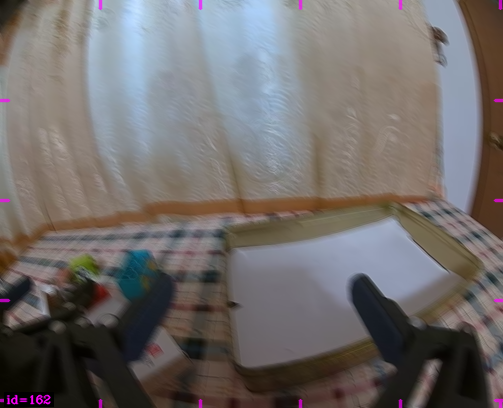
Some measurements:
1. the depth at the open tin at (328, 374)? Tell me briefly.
About 0.116 metres from the camera.
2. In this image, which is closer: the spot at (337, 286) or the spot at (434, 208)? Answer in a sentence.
The spot at (337, 286) is in front.
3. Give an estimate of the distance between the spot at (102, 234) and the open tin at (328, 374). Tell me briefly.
About 0.497 metres, straight-line.
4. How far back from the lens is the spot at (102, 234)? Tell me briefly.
Somewhere near 0.398 metres.
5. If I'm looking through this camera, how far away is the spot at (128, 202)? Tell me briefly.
0.392 metres or so.
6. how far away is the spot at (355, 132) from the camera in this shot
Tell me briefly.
About 0.333 metres from the camera.
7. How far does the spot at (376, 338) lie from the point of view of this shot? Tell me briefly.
Depth: 0.064 metres.
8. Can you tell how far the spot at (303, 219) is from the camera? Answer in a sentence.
I'd say 0.293 metres.
